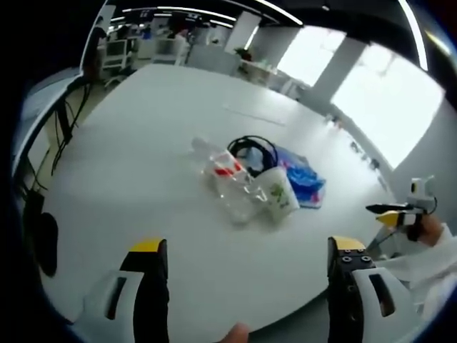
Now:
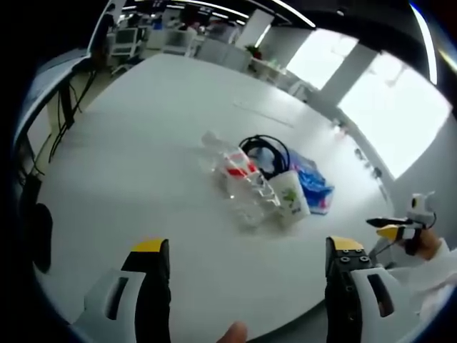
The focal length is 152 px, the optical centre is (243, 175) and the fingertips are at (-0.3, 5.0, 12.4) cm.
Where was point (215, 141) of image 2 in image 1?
[204, 145]
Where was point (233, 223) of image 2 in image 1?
[224, 221]
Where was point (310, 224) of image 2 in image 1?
[302, 217]
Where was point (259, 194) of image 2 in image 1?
[245, 190]
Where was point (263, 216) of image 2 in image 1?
[253, 212]
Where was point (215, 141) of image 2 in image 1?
[203, 144]
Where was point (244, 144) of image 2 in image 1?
[233, 146]
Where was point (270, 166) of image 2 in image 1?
[260, 165]
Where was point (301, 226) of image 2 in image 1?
[293, 220]
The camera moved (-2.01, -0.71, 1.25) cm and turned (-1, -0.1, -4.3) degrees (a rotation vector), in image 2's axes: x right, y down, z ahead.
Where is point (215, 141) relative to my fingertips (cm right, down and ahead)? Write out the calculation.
Same point in image 1: (204, 145)
Lens distortion: small
Without the rotation = (204, 145) rotated by (1, 0.1, 4.3) degrees = (207, 139)
Parallax in x = 207 - 215 = -8 px, too small to triangulate
Depth by eye ≈ 27.7 cm
Right of the camera = (x - centre x) × depth / focal length = (215 - 243) × 27.7 / 152 = -5.1 cm
Down from the camera = (y - centre y) × depth / focal length = (141 - 175) × 27.7 / 152 = -6.2 cm
Offset = (right, down, depth) - fingertips = (-5.1, -6.2, 27.7) - (-0.3, 5.0, 12.4) = (-4.8, -11.2, 15.3) cm
Between the fingers? no
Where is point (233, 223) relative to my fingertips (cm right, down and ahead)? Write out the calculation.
Same point in image 1: (224, 221)
Lens distortion: small
Without the rotation = (224, 221) rotated by (1, 0.1, 4.3) degrees = (221, 217)
Parallax in x = 221 - 233 = -12 px
Pixels from centre = 221 - 243 = -22 px
Depth = (focal length × move right - pixels from centre × move ahead) / parallax = (152 × (-2.01) - (-22) × 1.25) / (-12) = (-305.52 - (-27.5)) / (-12) = -278.02 / (-12) = 23.2 cm
Right of the camera ≈ -1.6 cm
Down from the camera ≈ 7.5 cm
Offset = (right, down, depth) - fingertips = (-1.6, 7.5, 23.2) - (-0.3, 5.0, 12.4) = (-1.3, 2.5, 10.8) cm
Between the fingers? no
